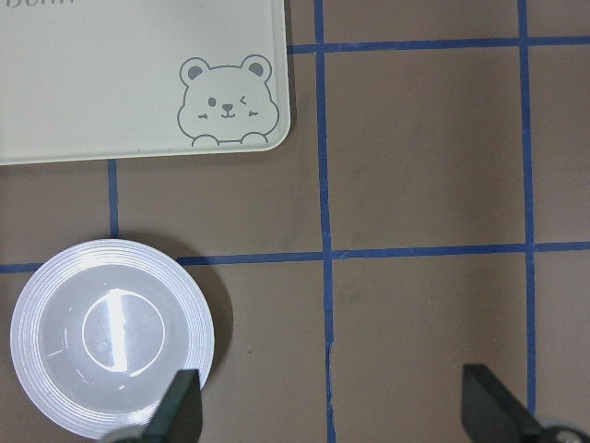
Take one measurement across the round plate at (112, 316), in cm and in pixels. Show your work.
Real size: about 21.9 cm
Edge pixels: (25, 389), (191, 279)
Size in the image = sqrt((191 - 25)^2 + (389 - 279)^2) = 199 px
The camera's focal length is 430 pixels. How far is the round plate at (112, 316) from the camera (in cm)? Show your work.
Depth = focal length * real size / size in the image = 430 * 21.9 / 199 = 47.3 cm
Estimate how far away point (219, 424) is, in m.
0.504
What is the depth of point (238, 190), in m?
0.496
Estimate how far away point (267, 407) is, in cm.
50.4
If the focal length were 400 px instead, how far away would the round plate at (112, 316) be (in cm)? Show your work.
Depth = focal length * real size / size in the image = 400 * 21.9 / 199 = 44.0 cm
